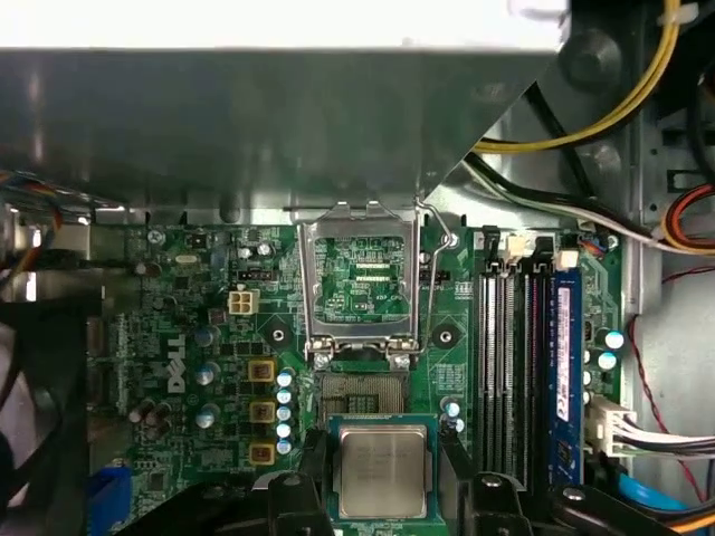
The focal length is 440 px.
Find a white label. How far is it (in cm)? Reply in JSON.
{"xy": [564, 293], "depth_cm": 17.9}
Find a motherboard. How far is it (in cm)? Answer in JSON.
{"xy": [209, 374], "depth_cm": 19.1}
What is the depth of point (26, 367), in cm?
13.0
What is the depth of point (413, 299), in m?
0.19
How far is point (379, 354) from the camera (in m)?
0.20
